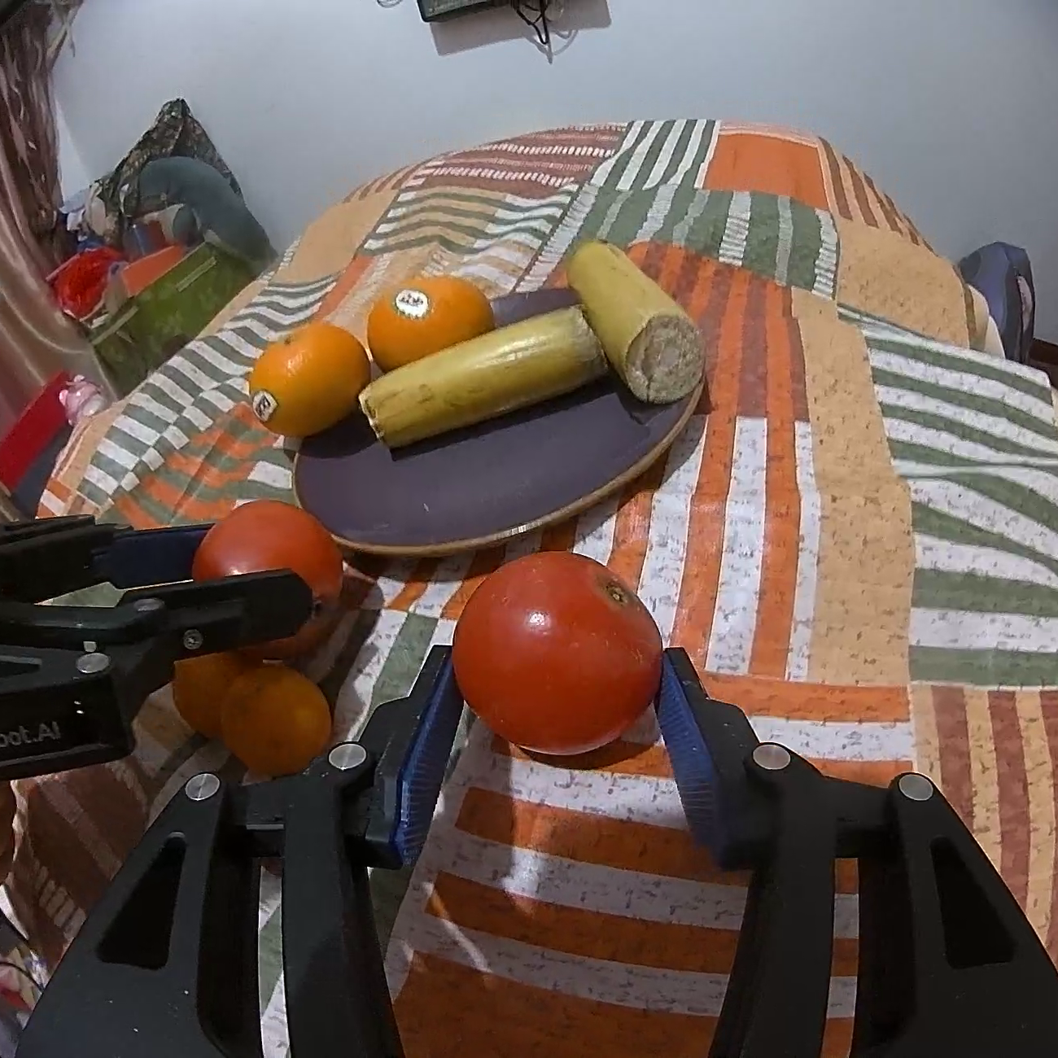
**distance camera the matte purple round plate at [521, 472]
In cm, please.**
19.5cm

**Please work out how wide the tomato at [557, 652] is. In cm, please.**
4.5cm

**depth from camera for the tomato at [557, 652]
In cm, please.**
9.7cm

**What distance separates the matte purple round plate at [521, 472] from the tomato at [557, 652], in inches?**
4.3in

